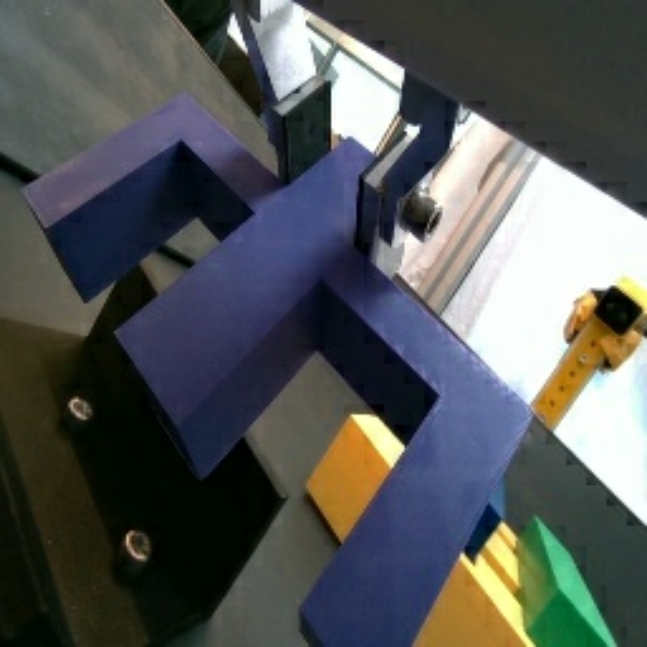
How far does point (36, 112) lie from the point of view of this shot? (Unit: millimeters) 281 millimeters
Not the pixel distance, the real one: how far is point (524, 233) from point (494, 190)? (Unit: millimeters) 101 millimeters
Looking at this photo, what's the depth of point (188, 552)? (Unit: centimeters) 15.3 centimeters
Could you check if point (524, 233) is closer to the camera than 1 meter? Yes
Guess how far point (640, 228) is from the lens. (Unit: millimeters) 611 millimeters
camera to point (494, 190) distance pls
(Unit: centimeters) 61.6 centimeters
